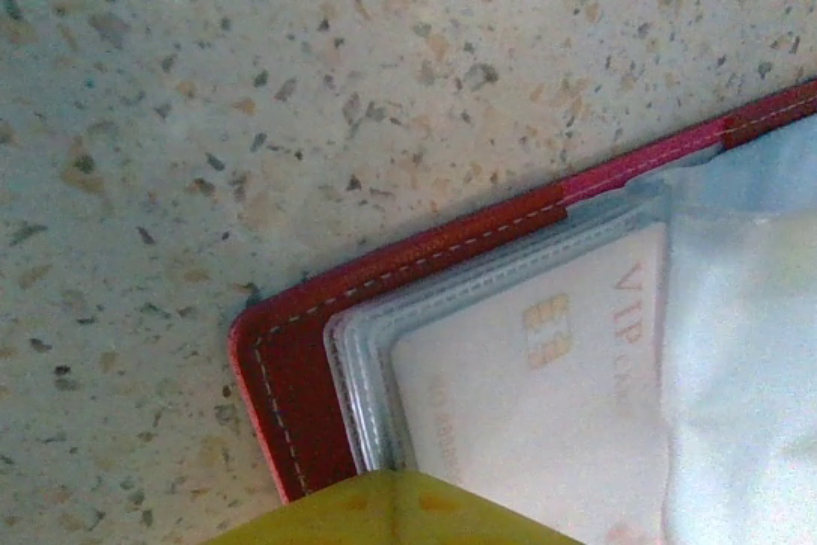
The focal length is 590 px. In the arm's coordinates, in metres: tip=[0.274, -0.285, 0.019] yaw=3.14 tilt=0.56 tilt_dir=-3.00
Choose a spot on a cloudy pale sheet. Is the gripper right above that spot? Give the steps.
Cloudy pale sheet: pixel (762, 410)
Spot straight below the gripper: (366, 472)
Offset right in the image ≈ 0.081 m
Offset up in the image ≈ -0.003 m
Image right, in the arm's axes = (cos(yaw), sin(yaw)) = (cos(3.14), sin(3.14)) = (-1.000, 0.002)
Image up, in the arm's axes = (-sin(yaw), cos(yaw)) = (-0.002, -1.000)
Move = offset right × image right + offset up × image up = 0.081 × (-1.000, 0.002) + (-0.003) × (-0.002, -1.000) = (-0.081, 0.003) m
Target = tip + move = (0.274, -0.285) + (-0.081, 0.003) = (0.193, -0.282) m
Length of the move = √((-0.081)² + 0.003²) = 0.081 m
Lined up (within 0.02 m)? 0.081 ≥ 0.02, so no
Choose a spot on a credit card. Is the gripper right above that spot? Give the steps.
Credit card: pixel (506, 395)
Spot straight below the gripper: (366, 472)
Offset right in the image ≈ 0.020 m
Offset up in the image ≈ 0.015 m
Image right, in the arm's axes = (cos(yaw), sin(yaw)) = (cos(3.14), sin(3.14)) = (-1.000, 0.002)
Image up, in the arm's axes = (-sin(yaw), cos(yaw)) = (-0.002, -1.000)
Move = offset right × image right + offset up × image up = 0.020 × (-1.000, 0.002) + 0.015 × (-0.002, -1.000) = (-0.020, -0.015) m
Target = tip + move = (0.274, -0.285) + (-0.020, -0.015) = (0.254, -0.300) m
Length of the move = √((-0.020)² + (-0.015)²) = 0.025 m
Lined up (within 0.02 m)? 0.025 ≥ 0.02, so no
